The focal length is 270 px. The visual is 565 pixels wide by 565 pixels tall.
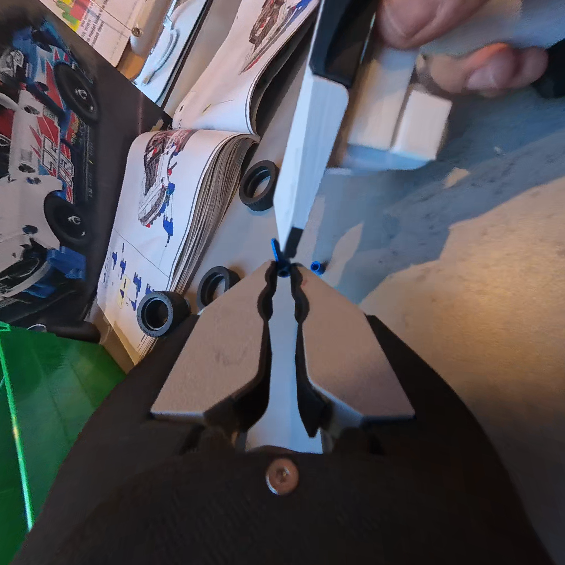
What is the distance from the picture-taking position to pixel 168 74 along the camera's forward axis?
0.487m

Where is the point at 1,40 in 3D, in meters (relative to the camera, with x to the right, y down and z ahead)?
(-0.276, -0.237, 0.272)

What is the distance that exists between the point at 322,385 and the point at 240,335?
3.1 centimetres

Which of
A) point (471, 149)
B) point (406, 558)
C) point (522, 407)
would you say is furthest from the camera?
point (471, 149)

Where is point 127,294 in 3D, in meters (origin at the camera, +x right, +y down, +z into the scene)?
(-0.183, 0.015, 0.315)

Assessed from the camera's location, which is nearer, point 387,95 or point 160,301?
point 387,95

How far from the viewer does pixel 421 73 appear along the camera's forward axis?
0.155m

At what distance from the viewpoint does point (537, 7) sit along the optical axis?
0.327 feet

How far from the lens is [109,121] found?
349 millimetres

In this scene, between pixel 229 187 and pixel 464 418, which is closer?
pixel 464 418

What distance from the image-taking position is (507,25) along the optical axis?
105mm

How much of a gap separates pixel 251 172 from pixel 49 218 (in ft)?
0.932

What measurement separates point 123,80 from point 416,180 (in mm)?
384

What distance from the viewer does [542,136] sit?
132mm

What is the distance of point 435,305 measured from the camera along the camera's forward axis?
0.138 metres

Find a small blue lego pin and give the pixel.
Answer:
(281,260)

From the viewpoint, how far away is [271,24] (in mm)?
316

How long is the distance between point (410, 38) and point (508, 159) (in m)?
0.091
